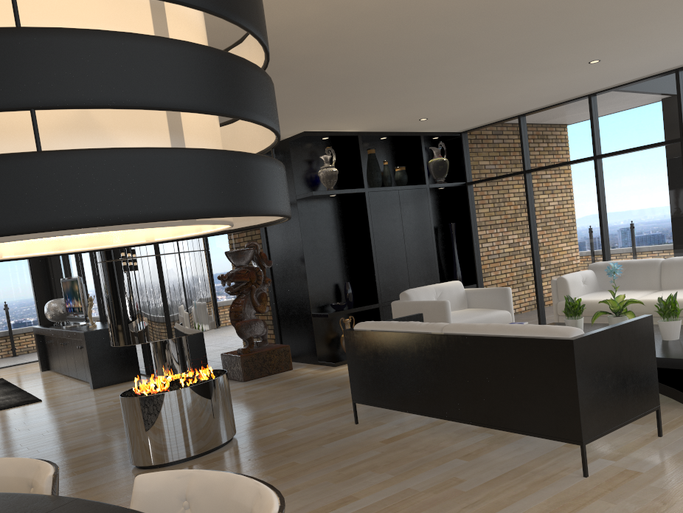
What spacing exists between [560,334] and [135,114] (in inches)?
126

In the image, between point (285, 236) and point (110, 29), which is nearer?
point (110, 29)

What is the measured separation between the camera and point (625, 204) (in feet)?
24.0

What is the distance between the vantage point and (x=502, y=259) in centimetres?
877

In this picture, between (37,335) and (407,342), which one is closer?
(407,342)

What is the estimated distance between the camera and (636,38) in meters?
5.36

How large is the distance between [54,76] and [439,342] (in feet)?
12.4

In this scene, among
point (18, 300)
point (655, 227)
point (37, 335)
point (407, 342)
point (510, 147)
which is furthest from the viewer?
point (18, 300)

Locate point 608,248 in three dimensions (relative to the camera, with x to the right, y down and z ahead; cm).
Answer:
(309, -9, 751)

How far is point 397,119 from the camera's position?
7.53 meters

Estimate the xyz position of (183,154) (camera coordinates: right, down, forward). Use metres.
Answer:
(-0.14, -0.09, 0.60)

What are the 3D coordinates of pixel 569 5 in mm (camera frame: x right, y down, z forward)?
(1472, -1615, 4335)

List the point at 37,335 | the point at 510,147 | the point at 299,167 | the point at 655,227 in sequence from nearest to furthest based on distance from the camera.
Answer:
1. the point at 655,227
2. the point at 299,167
3. the point at 510,147
4. the point at 37,335

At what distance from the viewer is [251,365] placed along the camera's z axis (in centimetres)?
743

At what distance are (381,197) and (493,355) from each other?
457 centimetres

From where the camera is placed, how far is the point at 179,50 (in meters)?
0.61

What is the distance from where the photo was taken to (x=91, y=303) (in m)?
8.72

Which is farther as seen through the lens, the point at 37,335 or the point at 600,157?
the point at 37,335

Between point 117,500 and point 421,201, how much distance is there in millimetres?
5661

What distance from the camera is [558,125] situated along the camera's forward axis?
7.90 metres

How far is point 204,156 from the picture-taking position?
0.62 metres

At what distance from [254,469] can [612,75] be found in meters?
5.21

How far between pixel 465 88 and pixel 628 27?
66.6 inches
